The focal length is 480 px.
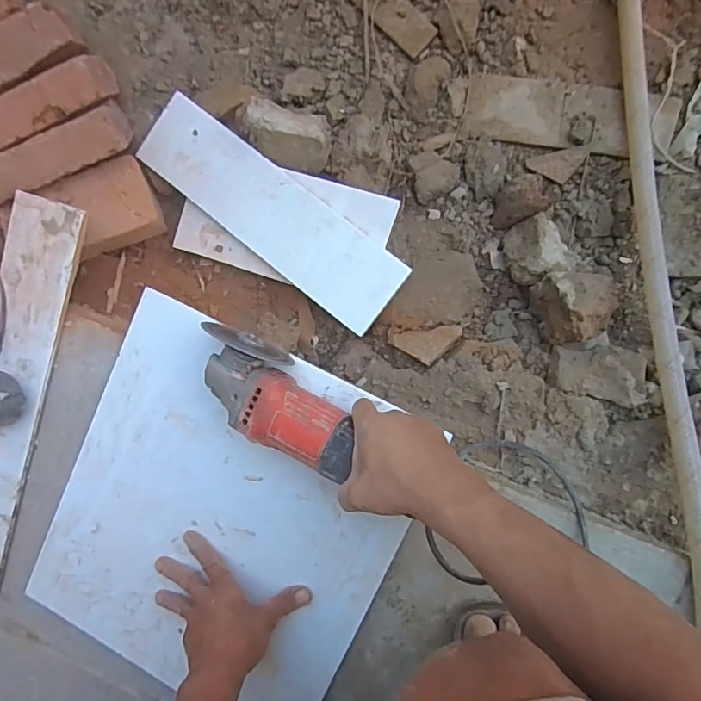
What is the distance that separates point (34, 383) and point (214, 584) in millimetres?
320

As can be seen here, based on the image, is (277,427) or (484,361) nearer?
(277,427)

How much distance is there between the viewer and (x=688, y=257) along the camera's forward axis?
0.55 meters

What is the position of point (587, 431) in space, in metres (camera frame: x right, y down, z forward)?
(0.245, 0.084, 0.491)

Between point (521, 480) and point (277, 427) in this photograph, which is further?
point (521, 480)

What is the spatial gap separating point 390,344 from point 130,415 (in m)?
0.31

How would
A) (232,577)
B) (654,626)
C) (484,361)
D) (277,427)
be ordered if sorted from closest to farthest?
(654,626), (277,427), (232,577), (484,361)

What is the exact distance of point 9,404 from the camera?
546 mm

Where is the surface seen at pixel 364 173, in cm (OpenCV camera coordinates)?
(1.8, -21.1, 59.9)

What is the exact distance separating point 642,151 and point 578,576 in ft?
1.51

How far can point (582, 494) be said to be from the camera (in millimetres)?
487

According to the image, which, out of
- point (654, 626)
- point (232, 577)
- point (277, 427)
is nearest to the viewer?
point (654, 626)

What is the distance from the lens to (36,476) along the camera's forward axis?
1.916ft

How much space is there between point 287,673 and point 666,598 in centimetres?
39.4

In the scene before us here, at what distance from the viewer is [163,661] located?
0.54 meters

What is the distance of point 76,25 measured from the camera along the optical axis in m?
0.67

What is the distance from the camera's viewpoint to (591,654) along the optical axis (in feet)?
0.84

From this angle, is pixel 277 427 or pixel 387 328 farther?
pixel 387 328

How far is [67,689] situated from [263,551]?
1.124 feet

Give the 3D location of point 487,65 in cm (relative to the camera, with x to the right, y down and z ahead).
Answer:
(16.1, -33.1, 58.8)

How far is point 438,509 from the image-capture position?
13.14 inches

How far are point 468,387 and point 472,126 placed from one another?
31.1cm

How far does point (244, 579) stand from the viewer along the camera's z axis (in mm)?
514
